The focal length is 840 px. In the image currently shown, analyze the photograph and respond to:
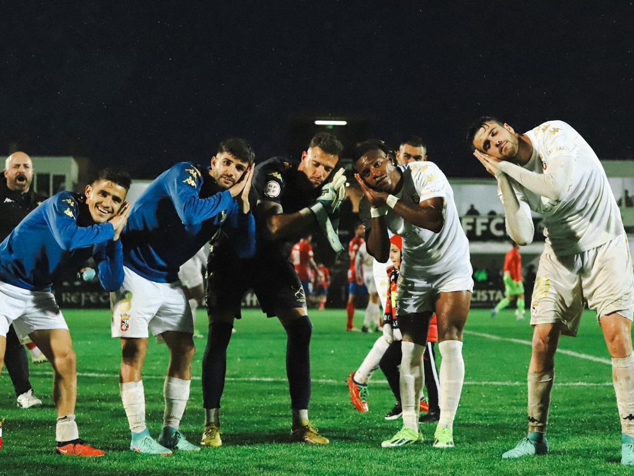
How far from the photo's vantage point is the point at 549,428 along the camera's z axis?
22.2 feet

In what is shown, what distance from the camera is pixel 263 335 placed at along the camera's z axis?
57.8 ft

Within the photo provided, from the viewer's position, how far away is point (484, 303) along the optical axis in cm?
3307

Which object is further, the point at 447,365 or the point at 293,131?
the point at 293,131

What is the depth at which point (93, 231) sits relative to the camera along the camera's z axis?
539 cm

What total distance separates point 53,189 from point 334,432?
137 ft

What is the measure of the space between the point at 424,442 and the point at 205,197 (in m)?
2.37

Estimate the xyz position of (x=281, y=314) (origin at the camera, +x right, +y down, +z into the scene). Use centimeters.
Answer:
(-27, 59, 644)

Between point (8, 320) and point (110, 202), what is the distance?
3.41ft

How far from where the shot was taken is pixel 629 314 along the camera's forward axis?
5354 mm

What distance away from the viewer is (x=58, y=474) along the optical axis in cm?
494

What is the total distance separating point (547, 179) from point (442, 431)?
1904 millimetres

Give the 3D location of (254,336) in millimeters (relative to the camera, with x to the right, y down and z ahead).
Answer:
(-1288, 2037, 17291)

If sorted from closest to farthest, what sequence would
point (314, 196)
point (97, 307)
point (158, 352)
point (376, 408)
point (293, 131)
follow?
point (314, 196) → point (376, 408) → point (158, 352) → point (97, 307) → point (293, 131)

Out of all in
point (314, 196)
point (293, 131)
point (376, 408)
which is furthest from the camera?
point (293, 131)

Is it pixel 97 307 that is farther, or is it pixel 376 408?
pixel 97 307

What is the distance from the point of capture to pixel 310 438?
610 centimetres

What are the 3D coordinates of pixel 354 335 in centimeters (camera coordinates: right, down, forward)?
(81, 208, 1797)

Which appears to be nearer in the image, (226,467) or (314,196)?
(226,467)

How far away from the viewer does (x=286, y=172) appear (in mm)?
6354

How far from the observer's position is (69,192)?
19.1ft

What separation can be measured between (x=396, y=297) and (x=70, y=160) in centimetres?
4306

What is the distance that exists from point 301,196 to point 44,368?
6277mm
